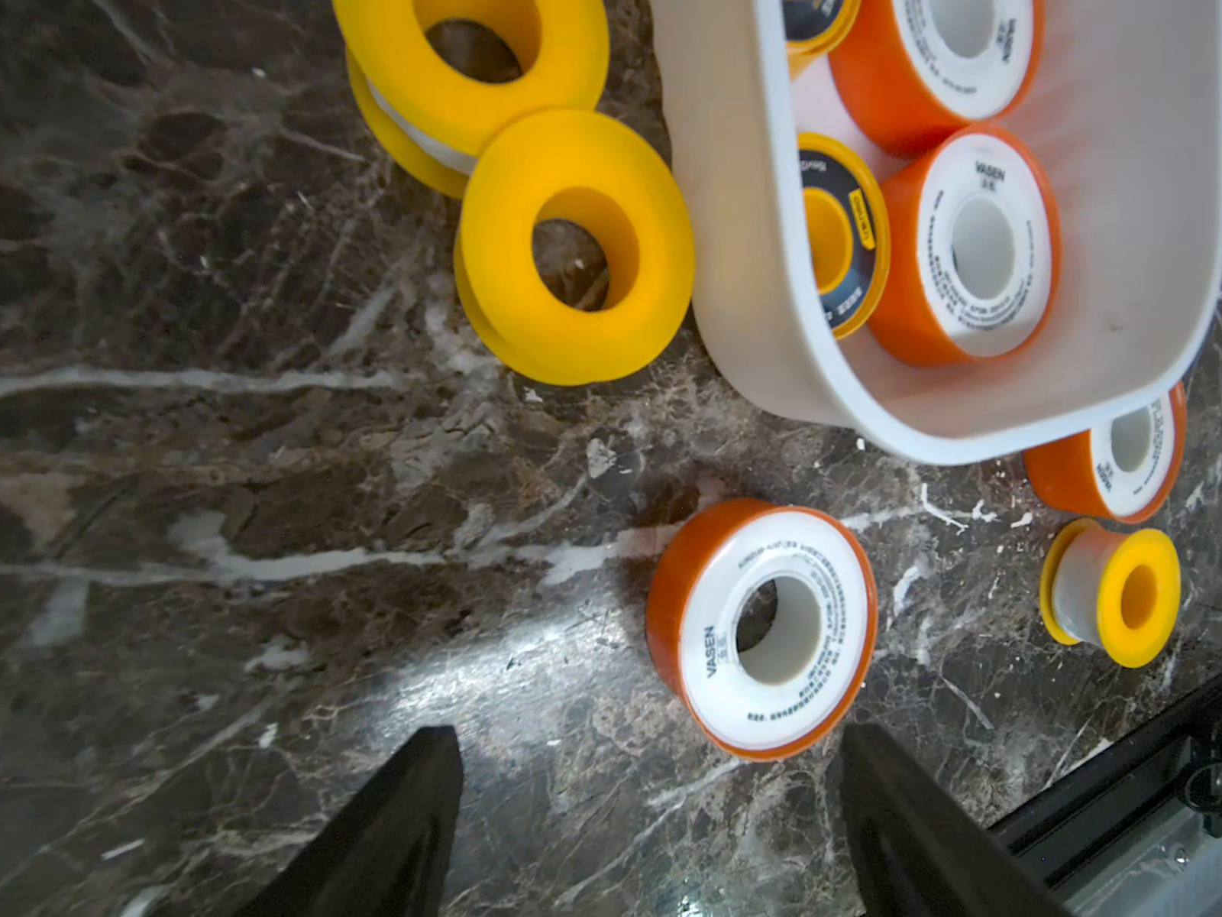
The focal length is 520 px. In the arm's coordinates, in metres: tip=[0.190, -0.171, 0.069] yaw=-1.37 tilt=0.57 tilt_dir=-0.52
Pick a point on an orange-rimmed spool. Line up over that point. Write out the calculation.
Orange-rimmed spool: pixel (1103, 472)
Spot straight below the gripper: (565, 627)
Error right in the picture ≈ 0.220 m
Error up in the picture ≈ 0.038 m
Picture right, in the arm's axes = (cos(yaw), sin(yaw)) = (cos(-1.37), sin(-1.37)) = (0.199, -0.980)
Picture up, in the arm's axes = (-sin(yaw), cos(yaw)) = (0.980, 0.199)
Move = error right × picture right + error up × picture up = 0.220 × (0.199, -0.980) + 0.038 × (0.980, 0.199) = (0.081, -0.208) m
New position = tip + move = (0.190, -0.171) + (0.081, -0.208) = (0.271, -0.379) m
Length of the move = √(0.081² + (-0.208)²) = 0.223 m
Lined up before the move (within 0.02 m)? 0.223 ≥ 0.02, so no
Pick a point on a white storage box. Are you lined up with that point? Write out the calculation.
White storage box: pixel (1123, 122)
Spot straight below the gripper: (565, 627)
Error right in the picture ≈ 0.174 m
Error up in the picture ≈ 0.148 m
Picture right, in the arm's axes = (cos(yaw), sin(yaw)) = (cos(-1.37), sin(-1.37)) = (0.199, -0.980)
Picture up, in the arm's axes = (-sin(yaw), cos(yaw)) = (0.980, 0.199)
Move = error right × picture right + error up × picture up = 0.174 × (0.199, -0.980) + 0.148 × (0.980, 0.199) = (0.180, -0.141) m
New position = tip + move = (0.190, -0.171) + (0.180, -0.141) = (0.370, -0.312) m
Length of the move = √(0.180² + (-0.141)²) = 0.229 m
Lined up (within 0.02 m)? 0.229 ≥ 0.02, so no
